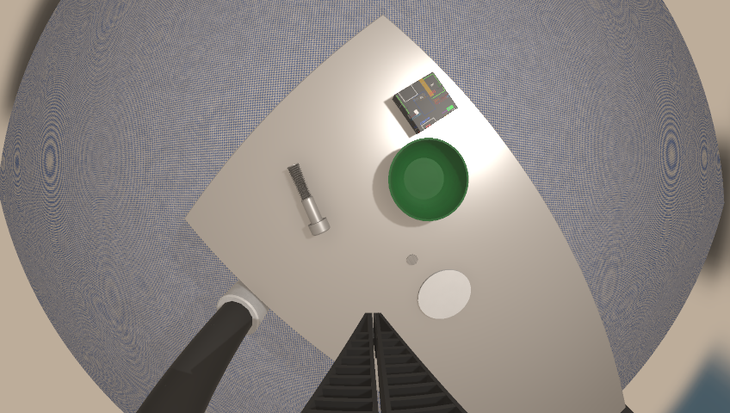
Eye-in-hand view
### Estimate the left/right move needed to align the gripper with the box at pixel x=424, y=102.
Right: 8.7 centimetres.

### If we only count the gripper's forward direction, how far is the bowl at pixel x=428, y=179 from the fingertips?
25.2 centimetres.

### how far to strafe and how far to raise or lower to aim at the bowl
Right: 9.8 centimetres / up: 7.9 centimetres.

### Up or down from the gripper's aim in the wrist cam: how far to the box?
Up: 19.5 centimetres.

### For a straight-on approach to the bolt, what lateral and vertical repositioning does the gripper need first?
Left: 8.5 centimetres / up: 4.6 centimetres.

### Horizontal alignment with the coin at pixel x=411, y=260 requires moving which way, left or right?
Right.

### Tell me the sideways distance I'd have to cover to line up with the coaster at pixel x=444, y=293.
Right: 14.0 centimetres.

